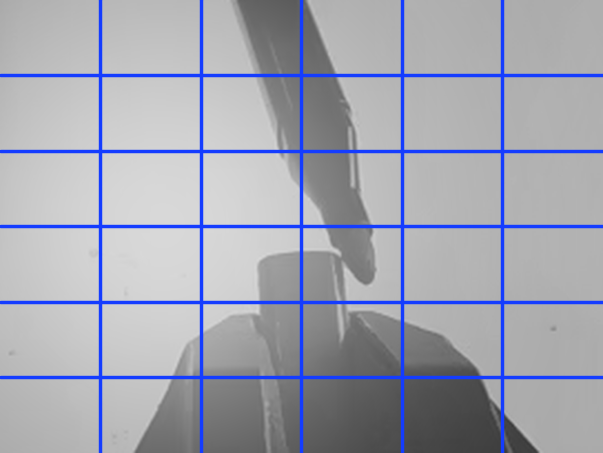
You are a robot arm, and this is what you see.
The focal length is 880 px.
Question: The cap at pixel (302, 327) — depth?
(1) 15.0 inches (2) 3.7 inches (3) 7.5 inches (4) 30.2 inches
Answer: (2) 3.7 inches

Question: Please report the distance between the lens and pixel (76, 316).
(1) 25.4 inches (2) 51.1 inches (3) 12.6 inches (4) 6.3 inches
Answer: (4) 6.3 inches

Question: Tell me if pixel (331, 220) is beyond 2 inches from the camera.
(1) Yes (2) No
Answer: (1) Yes

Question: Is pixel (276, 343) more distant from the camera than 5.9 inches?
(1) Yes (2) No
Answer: (2) No

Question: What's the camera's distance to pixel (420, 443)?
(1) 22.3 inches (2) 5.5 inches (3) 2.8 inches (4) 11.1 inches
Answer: (3) 2.8 inches

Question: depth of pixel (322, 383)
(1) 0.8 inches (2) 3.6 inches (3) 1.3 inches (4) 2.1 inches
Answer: (2) 3.6 inches

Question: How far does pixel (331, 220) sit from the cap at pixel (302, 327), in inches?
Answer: 0.6 inches.

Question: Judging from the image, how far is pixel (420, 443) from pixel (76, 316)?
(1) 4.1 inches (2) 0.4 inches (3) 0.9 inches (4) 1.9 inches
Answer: (1) 4.1 inches

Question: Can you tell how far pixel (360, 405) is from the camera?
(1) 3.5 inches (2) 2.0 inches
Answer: (1) 3.5 inches

